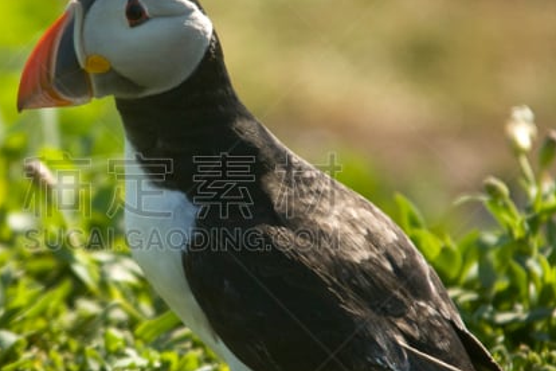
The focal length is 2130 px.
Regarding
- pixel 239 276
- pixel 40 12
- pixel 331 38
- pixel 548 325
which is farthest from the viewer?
pixel 331 38

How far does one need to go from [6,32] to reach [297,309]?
685 cm

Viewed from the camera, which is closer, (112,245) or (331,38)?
(112,245)

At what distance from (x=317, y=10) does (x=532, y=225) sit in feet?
31.7

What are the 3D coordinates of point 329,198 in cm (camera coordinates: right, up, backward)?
(18, -4, -739)

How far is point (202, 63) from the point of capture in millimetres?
7113

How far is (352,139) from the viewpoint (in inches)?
600

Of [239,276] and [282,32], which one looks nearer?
[239,276]

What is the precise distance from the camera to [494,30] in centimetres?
1788

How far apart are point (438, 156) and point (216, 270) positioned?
8373mm

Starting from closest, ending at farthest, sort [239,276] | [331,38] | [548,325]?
[239,276] < [548,325] < [331,38]

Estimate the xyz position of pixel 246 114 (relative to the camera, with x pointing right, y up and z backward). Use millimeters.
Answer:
(-109, 244, -7408)

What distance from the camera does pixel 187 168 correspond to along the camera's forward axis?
710 cm

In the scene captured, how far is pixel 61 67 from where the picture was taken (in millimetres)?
7084

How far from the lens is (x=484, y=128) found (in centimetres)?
1554

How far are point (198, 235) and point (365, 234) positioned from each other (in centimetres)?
67

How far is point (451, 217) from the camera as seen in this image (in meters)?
12.7

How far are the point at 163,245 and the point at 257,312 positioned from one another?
491mm

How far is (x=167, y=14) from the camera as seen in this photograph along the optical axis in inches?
271

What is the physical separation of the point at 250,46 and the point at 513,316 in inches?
341

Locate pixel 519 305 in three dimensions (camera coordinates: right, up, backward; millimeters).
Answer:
(970, -485, -8650)

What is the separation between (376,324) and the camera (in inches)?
264

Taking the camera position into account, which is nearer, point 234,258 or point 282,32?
point 234,258
